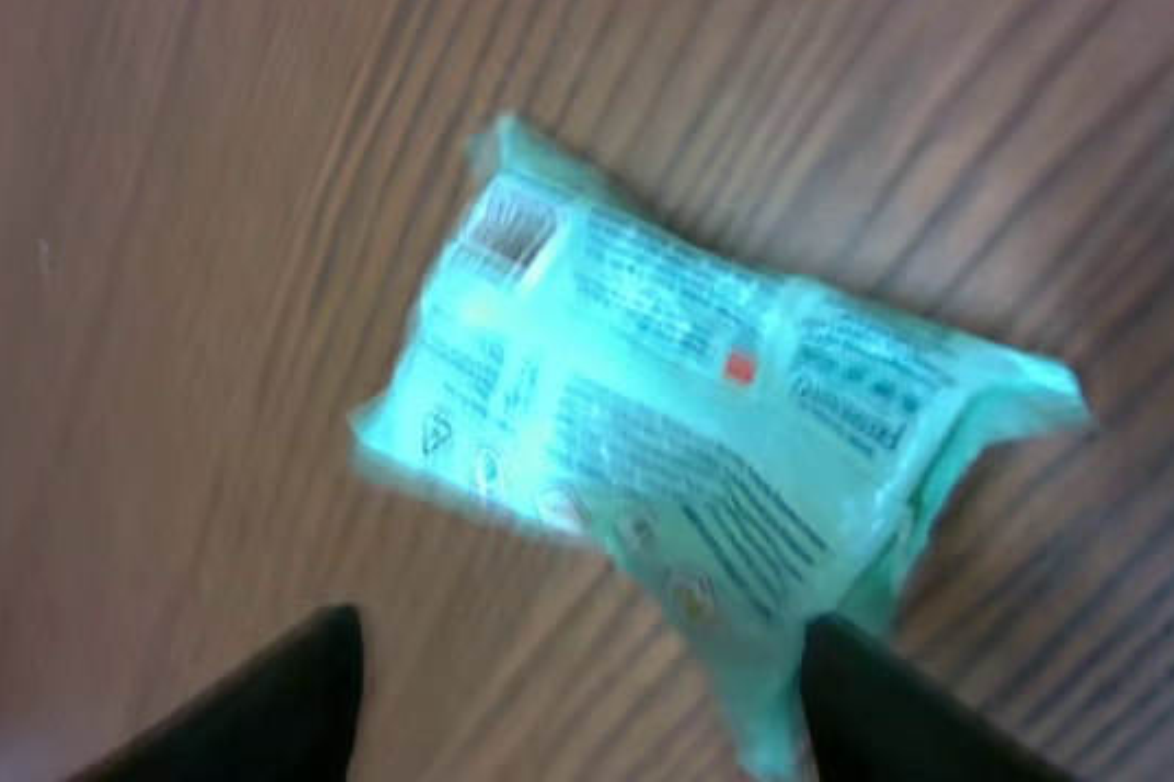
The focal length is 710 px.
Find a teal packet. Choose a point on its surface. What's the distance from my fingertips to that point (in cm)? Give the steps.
Where the fingertips would meet: at (583, 645), depth ≈ 9.5 cm
Teal packet: at (658, 406), depth ≈ 13.3 cm
Forward = object depth - fingertip depth = 13.3 - 9.5 = 3.8 cm
Right of the fingertips ≈ 1.4 cm
Down from the fingertips ≈ -3.1 cm
Distance = sqrt(forward^2 + right^2 + down^2) = sqrt(3.8^2 + 1.4^2 + (-3.1)^2) = 5.1 cm
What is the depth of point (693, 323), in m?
0.13
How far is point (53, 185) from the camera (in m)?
0.28
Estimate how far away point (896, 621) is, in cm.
14.0
